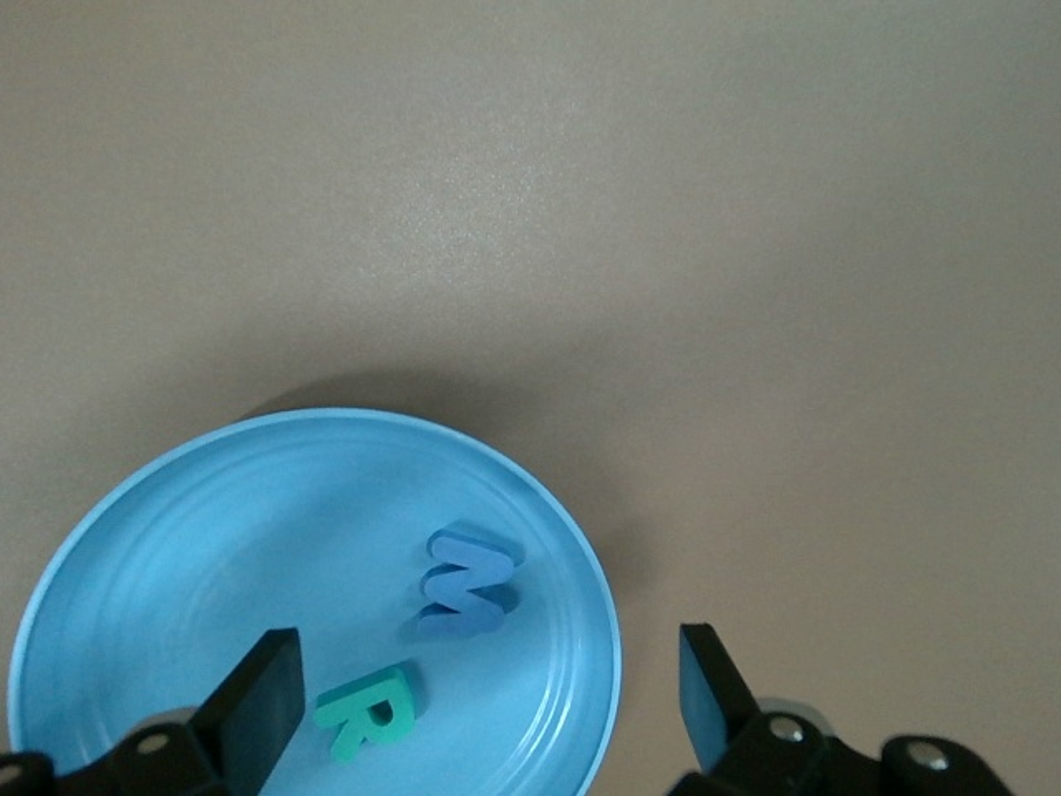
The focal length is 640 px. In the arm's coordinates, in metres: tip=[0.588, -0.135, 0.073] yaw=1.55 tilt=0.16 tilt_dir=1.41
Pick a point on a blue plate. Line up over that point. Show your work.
Blue plate: at (292, 518)
Going straight down, the gripper lands at: (471, 540)
Offset right in the picture ≈ -0.063 m
Offset up in the picture ≈ 0.011 m
Picture right, in the arm's axes = (cos(yaw), sin(yaw)) = (cos(1.55), sin(1.55)) = (0.021, 1.000)
Picture up, in the arm's axes = (-sin(yaw), cos(yaw)) = (-1.000, 0.021)
Move = offset right × picture right + offset up × picture up = -0.063 × (0.021, 1.000) + 0.011 × (-1.000, 0.021) = (-0.012, -0.063) m
Goal = tip + move = (0.588, -0.135) + (-0.012, -0.063) = (0.576, -0.198) m
Distance to move = √((-0.012)² + (-0.063)²) = 0.064 m
Lined up to begin with (within 0.02 m)? 0.064 ≥ 0.02, so no
